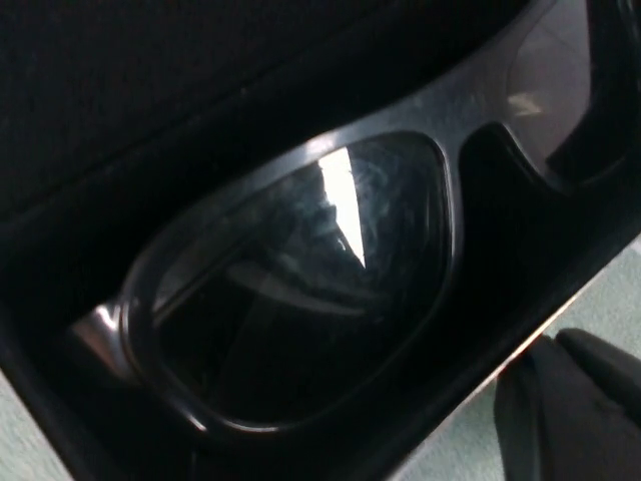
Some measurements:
> Between the point at (563, 460) and the point at (624, 382), how far is it (millimeters)? Just the number.
26
> Between the point at (625, 412) and the point at (522, 430), how far is it (millimeters)? Just the number.
16
> Between the point at (517, 459) and the point at (536, 411), how far is it (millimeters)? Just the number.
20
> Which is nearest the camera out of the point at (522, 430) and the point at (563, 460)?
point at (563, 460)
> Give me the range from the camera to the point at (517, 459). I need it in millimeters. Just the number.
99
> What's the distance to the point at (625, 412) from the camera position (millimeters)? Just the number.
83
> I'd like the distance from the camera to the point at (624, 382). I need it in millimeters. Just the number.
90
